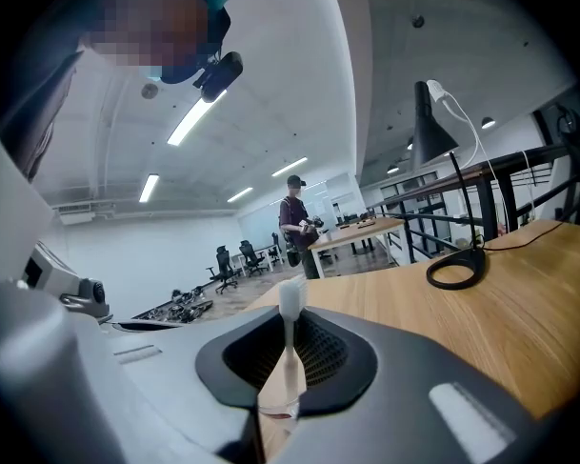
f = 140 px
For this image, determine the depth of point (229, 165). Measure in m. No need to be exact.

3.9

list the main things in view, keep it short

gripper, wooden tables, desk lamp, people, office chairs, railing, ceiling lights

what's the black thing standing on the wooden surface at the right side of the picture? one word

Lamp

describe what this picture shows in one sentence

A wide-angle view over a gripper at a wooden table with a black desk lamp, in a white office where someone in a cap stands by another table and a person with a blurred face leans in at the top left.

